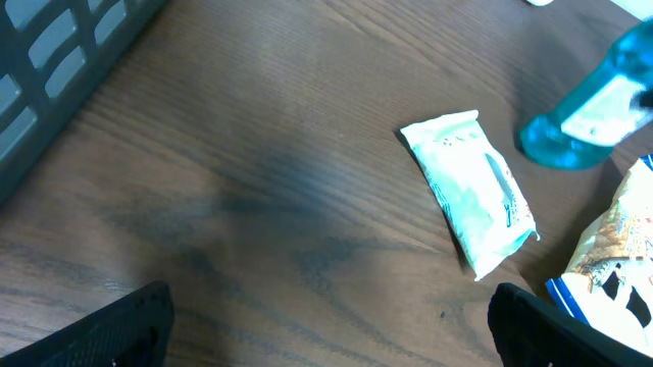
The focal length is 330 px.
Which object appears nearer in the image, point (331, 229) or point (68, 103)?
point (68, 103)

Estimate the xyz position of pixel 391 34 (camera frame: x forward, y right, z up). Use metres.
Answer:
(0.306, 0.058, 0.139)

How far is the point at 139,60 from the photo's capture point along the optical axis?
20.4cm

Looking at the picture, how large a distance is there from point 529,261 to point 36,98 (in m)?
0.34

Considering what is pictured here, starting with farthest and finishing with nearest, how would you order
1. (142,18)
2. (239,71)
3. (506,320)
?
(239,71), (142,18), (506,320)

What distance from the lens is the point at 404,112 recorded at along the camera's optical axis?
278 mm

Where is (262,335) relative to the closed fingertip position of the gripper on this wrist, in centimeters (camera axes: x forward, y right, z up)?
(8.7, -3.5, -5.0)

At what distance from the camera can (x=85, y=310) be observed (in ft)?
0.51

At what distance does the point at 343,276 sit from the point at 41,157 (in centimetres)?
17.7

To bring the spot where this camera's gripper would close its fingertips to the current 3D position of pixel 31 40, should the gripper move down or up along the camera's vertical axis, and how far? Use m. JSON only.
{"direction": "up", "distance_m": 0.085}

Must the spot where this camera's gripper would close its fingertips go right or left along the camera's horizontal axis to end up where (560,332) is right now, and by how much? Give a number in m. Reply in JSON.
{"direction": "right", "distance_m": 0.049}

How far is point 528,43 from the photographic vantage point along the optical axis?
39.4 centimetres

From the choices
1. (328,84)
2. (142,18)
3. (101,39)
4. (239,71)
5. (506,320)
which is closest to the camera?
(506,320)

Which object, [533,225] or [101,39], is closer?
[101,39]

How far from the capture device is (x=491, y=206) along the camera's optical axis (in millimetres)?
230

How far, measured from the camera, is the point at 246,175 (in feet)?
0.68

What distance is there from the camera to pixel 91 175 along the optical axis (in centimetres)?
17.3

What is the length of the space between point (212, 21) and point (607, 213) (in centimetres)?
36.4

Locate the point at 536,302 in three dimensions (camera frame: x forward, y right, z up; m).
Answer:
(0.080, 0.050, -0.029)

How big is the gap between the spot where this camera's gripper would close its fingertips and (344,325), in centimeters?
11.8

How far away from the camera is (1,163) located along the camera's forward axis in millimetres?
134

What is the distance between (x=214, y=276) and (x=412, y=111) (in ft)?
0.66

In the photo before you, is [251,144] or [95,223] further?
[251,144]

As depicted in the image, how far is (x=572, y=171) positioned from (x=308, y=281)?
30.9 centimetres

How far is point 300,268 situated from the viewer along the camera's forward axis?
202 mm

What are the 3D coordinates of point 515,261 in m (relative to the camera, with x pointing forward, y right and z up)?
(0.271, 0.154, -0.064)

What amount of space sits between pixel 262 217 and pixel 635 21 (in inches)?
27.88
